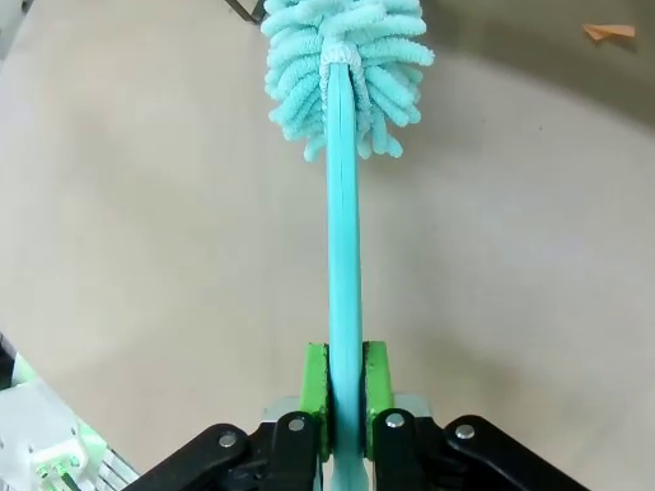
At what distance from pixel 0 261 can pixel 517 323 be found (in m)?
0.530

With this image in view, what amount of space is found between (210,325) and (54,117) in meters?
0.303

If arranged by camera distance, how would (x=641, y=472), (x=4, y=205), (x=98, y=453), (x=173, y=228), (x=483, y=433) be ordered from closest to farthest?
(x=483, y=433) < (x=641, y=472) < (x=173, y=228) < (x=4, y=205) < (x=98, y=453)

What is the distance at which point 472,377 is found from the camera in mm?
272

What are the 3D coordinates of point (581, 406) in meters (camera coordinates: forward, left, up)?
(0.247, -0.160, -0.102)

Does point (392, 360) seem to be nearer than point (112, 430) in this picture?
Yes

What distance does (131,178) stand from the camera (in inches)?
14.81

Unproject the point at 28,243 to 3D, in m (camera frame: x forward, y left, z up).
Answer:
(0.423, 0.323, 0.001)

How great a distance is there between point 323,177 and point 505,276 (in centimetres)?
13.9

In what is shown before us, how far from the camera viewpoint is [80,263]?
39.1cm

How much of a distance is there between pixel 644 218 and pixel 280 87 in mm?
237

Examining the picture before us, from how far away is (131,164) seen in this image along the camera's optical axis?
0.377 m

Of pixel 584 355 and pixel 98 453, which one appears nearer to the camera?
pixel 584 355

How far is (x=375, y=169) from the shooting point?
0.304 meters

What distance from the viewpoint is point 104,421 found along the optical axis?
14.49 inches

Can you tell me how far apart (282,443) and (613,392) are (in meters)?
0.242

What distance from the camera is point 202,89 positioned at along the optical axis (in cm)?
35.8

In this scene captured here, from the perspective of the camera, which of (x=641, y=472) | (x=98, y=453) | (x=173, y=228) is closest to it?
(x=641, y=472)

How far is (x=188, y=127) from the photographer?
1.179 ft

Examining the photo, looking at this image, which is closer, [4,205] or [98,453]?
[4,205]

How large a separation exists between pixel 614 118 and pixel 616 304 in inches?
4.71

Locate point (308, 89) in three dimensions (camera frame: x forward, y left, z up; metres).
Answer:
(0.156, 0.007, 0.055)

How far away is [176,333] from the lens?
34.8cm
